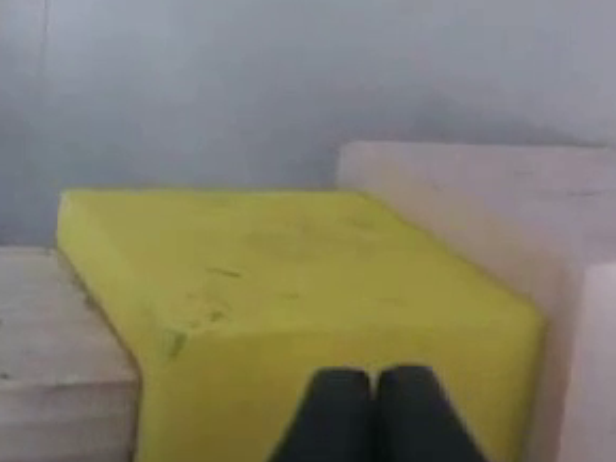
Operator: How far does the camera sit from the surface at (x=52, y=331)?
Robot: Its depth is about 152 millimeters.
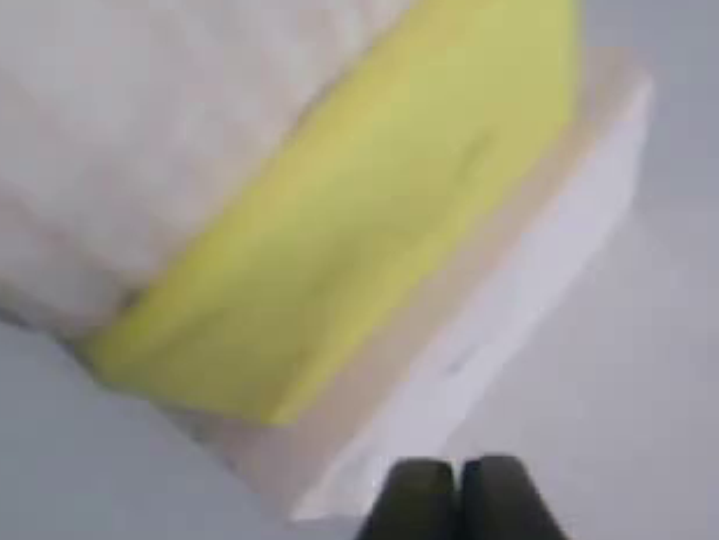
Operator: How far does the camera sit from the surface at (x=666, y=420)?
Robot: Its depth is about 229 millimeters.
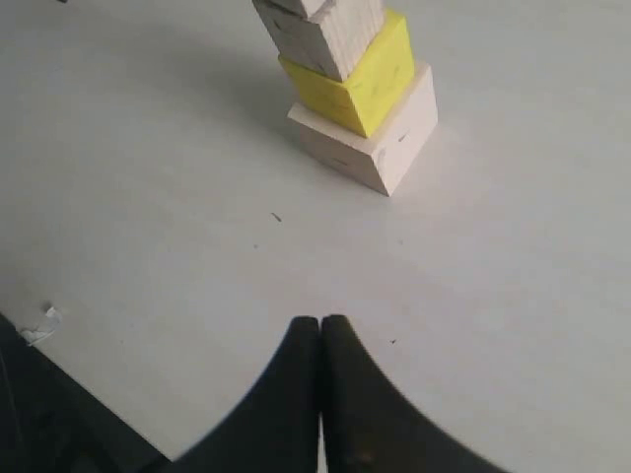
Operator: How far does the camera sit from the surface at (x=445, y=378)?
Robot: Its depth is about 358 millimeters.
